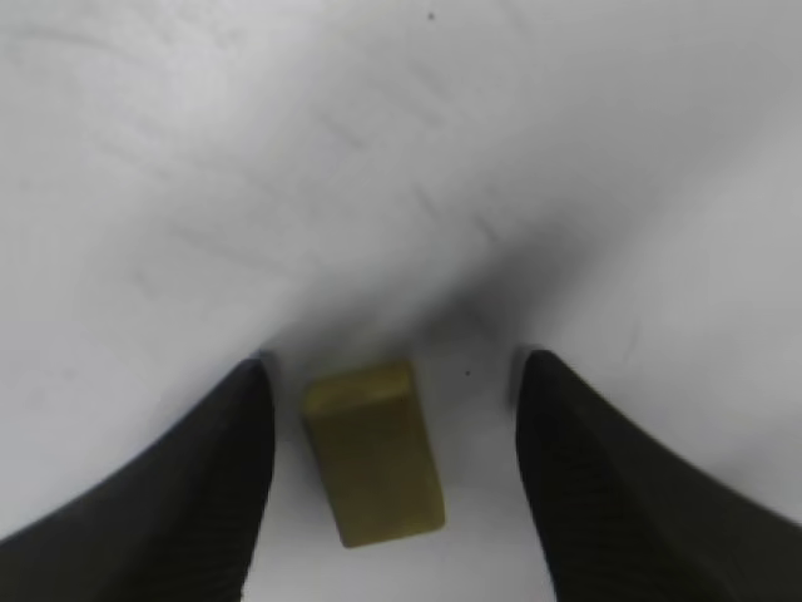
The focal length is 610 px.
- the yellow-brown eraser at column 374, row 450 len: 0.035 m.
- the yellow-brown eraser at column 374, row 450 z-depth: 0.116 m.
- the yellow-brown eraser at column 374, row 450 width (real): 0.022 m.
